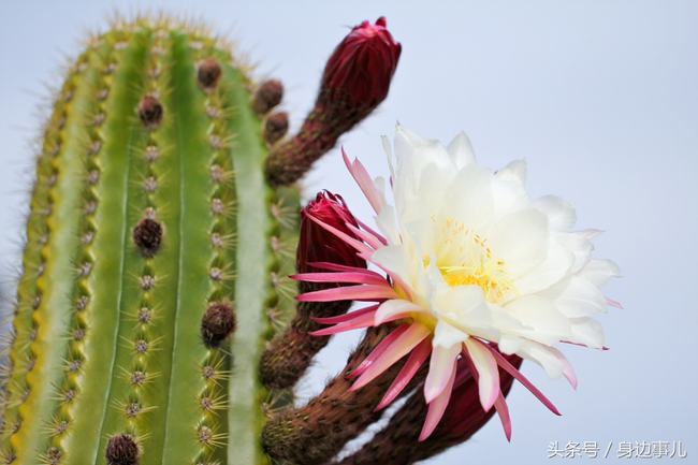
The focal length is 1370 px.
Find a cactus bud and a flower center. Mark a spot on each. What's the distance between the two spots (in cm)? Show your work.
Cactus bud: at (303, 324), depth: about 69.1 cm
Flower center: at (470, 261), depth: about 60.0 cm
Offset across the image: about 8.3 cm
Depth offset = 69.1 - 60.0 = 9.1 cm
Distance = sqrt(offset across the image^2 + depth offset^2) = sqrt(8.3^2 + 9.1^2) = 12.3 cm
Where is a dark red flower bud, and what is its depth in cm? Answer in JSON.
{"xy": [339, 99], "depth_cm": 77.0}
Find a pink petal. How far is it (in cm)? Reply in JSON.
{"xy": [350, 293], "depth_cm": 58.2}
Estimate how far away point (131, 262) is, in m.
0.729
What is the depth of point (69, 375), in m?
0.697
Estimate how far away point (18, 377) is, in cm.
73.4
